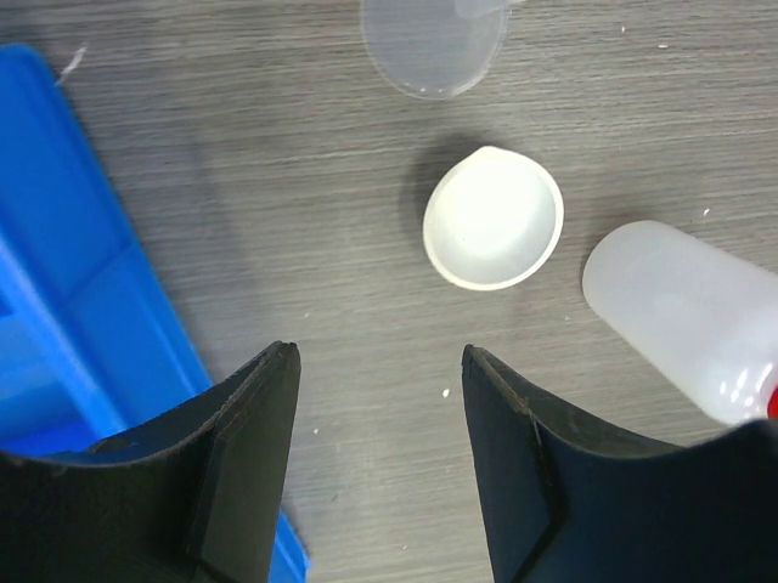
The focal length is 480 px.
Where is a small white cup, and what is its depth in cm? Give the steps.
Pixel: (495, 211)
Endpoints: (461, 285), (525, 157)
Size in pixels = √((525 − 461)² + (285 − 157)²) = 143 px
Actual size ≈ 6.4 cm
Distance = focal length × actual size ÷ size in pixels = 480 × 6.4 ÷ 143 = 21.5 cm
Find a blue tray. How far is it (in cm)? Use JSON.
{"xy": [99, 357], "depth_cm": 16.8}
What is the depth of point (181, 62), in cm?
19.5
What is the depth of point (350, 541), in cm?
33.0
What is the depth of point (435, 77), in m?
0.21
